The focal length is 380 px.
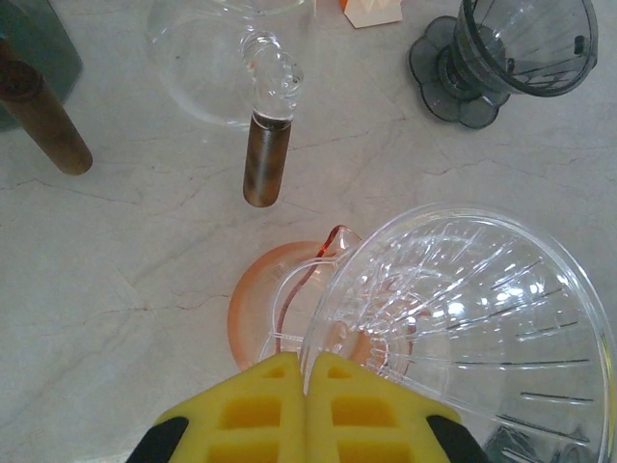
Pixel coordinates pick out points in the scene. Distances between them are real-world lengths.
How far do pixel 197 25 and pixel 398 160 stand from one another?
0.584 feet

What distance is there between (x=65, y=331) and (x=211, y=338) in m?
0.086

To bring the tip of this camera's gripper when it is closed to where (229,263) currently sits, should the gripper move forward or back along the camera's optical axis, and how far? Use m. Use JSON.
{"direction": "forward", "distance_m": 0.161}

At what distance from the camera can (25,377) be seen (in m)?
0.215

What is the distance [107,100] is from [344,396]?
0.819 feet

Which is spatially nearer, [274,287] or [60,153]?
[60,153]

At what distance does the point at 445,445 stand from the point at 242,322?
0.681 feet

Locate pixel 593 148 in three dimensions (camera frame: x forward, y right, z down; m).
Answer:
(0.355, 0.276, -0.081)

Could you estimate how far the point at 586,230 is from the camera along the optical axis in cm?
34.2

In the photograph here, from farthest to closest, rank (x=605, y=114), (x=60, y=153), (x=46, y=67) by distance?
(x=605, y=114)
(x=46, y=67)
(x=60, y=153)

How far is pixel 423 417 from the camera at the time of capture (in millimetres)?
62

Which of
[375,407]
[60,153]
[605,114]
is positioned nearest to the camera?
[375,407]

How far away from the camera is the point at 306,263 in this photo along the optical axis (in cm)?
26.6

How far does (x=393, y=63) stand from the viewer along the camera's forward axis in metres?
0.306

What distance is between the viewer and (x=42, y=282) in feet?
0.733

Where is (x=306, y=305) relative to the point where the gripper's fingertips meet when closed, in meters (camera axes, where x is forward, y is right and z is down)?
(0.171, 0.001, 0.015)

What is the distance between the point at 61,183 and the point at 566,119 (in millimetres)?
420

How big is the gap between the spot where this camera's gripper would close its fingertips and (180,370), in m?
0.173

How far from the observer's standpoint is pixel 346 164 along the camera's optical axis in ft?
0.935

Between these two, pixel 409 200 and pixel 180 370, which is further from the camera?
pixel 409 200

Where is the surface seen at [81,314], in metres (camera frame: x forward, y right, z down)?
(0.227, -0.134, 0.050)

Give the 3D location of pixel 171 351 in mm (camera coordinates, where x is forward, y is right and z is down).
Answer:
(238, -83, 75)

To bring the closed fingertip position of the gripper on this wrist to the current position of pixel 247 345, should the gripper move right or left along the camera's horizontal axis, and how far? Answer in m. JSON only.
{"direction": "left", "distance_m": 0.038}

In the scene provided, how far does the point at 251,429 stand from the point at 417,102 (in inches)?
11.91

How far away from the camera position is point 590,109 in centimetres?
36.0

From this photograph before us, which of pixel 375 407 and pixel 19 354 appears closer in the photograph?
pixel 375 407

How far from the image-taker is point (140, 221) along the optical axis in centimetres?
24.2
